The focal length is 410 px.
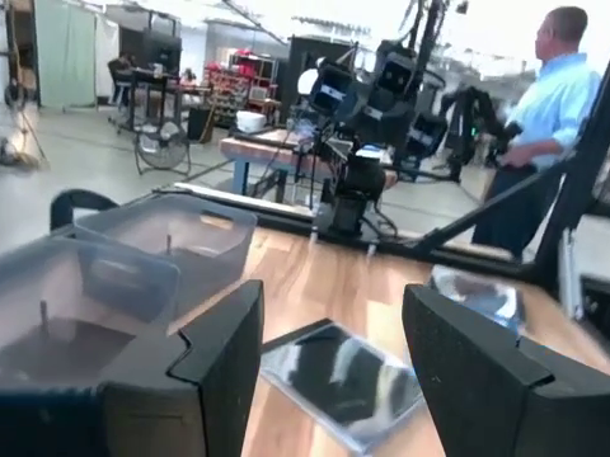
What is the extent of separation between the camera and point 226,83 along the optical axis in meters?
4.496

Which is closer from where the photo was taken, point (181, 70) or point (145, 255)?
point (145, 255)

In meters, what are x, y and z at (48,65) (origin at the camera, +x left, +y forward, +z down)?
(2.775, 4.426, -1.769)

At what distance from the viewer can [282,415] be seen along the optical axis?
0.340 metres

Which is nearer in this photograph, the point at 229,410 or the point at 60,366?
the point at 229,410

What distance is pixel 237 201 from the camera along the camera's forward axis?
88.4 centimetres

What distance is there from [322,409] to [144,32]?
17.413ft

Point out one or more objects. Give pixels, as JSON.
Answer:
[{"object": "light blue shirt", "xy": [543, 114]}]

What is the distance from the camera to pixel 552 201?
30.19 inches

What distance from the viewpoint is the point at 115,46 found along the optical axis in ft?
15.641

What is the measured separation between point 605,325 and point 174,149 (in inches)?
173.97

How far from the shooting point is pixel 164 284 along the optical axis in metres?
0.408

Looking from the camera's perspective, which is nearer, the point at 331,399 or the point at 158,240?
the point at 331,399

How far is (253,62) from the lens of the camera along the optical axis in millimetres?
4369

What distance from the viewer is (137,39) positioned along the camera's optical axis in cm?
472.6

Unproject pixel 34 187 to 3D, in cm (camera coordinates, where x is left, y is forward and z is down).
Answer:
(221.3, 334.2, -33.8)

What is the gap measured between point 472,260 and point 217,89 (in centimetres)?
426.4

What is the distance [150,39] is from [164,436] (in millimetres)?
5455
